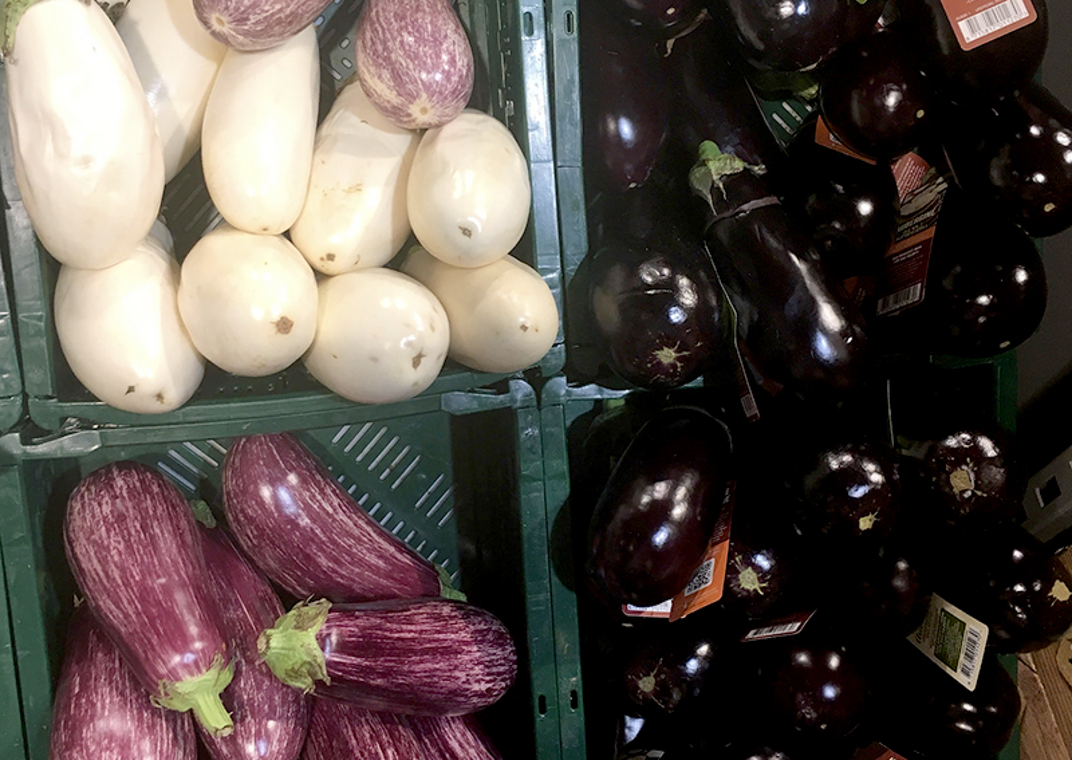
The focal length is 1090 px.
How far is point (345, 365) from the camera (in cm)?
65.7
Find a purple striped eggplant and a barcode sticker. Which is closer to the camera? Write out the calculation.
Purple striped eggplant: pixel (149, 585), depth ≈ 66.7 cm
Barcode sticker: pixel (953, 641), depth ≈ 81.7 cm
Comparison: 66.7 < 81.7
Answer: purple striped eggplant
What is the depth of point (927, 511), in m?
0.792
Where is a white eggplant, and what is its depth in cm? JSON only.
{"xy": [263, 133], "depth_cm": 65.4}
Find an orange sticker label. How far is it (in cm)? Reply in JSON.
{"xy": [701, 575], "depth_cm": 77.1}
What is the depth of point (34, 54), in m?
0.595
